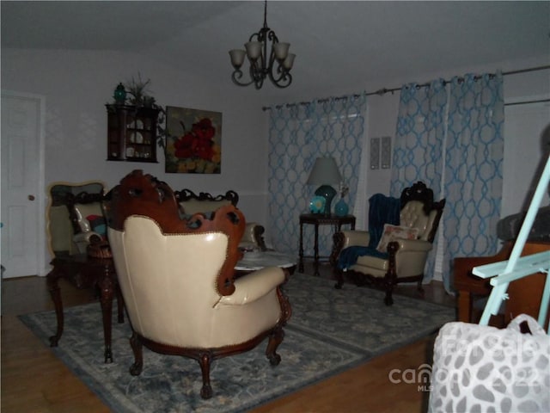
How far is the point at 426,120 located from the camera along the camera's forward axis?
496cm

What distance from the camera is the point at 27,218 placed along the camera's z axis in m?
5.12

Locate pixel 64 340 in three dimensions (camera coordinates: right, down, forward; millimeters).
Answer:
(-1493, 949, 3031)

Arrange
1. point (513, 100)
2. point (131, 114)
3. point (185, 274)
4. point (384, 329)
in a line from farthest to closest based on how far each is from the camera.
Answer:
point (131, 114) > point (513, 100) > point (384, 329) > point (185, 274)

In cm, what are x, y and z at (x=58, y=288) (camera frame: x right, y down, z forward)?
(-147, 56, 290)

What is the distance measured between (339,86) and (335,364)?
4317 millimetres

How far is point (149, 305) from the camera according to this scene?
86.4 inches

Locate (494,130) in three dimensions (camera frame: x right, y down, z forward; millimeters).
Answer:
(2280, -790, 4430)

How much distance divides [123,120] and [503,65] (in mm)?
4469

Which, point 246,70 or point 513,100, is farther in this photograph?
point 246,70

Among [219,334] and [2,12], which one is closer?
[219,334]

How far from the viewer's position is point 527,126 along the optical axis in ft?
14.3

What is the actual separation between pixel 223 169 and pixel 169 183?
0.90 metres

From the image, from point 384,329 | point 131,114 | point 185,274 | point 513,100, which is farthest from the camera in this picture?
point 131,114

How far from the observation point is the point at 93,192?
5.46 meters

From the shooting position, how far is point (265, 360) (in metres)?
2.71

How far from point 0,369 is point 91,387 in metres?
0.64

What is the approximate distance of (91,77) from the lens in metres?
5.44

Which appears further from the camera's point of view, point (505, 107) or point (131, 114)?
point (131, 114)

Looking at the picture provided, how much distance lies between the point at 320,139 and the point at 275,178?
1.09m

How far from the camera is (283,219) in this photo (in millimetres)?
6852

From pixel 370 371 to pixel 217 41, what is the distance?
4.17 metres

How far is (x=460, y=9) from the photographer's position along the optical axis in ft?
12.1
